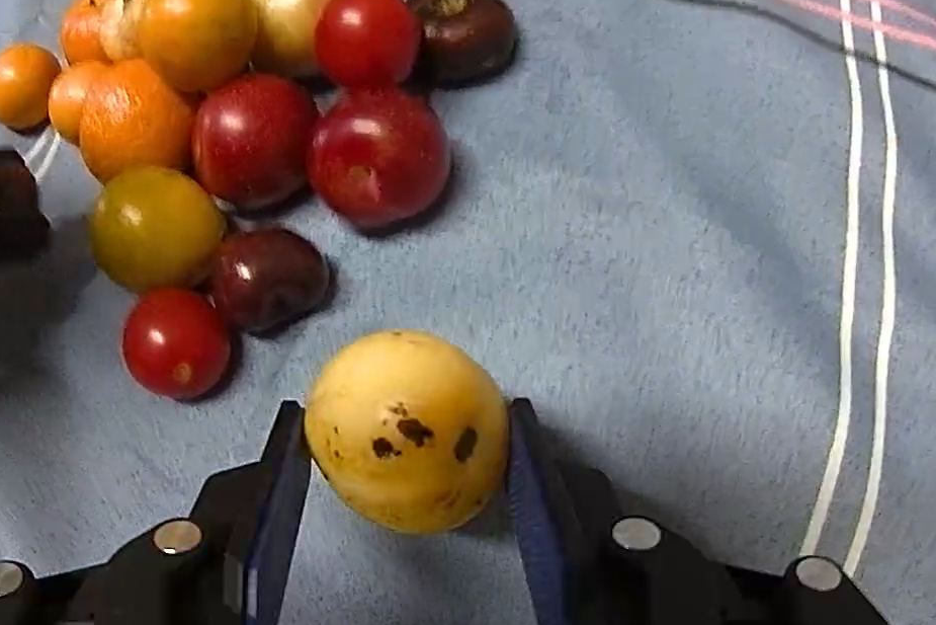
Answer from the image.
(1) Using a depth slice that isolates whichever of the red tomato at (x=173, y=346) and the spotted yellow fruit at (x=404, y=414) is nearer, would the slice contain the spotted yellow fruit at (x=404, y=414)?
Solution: yes
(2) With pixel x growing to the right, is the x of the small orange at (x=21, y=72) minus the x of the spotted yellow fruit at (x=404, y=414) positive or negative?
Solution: negative
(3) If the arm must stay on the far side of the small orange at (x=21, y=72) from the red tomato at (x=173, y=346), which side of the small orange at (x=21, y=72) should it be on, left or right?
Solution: left
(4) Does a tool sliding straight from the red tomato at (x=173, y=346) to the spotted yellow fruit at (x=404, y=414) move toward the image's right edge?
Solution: yes
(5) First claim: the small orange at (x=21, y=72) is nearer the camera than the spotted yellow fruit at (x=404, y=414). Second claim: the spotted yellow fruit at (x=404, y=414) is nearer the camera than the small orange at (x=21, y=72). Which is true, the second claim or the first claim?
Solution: the second claim
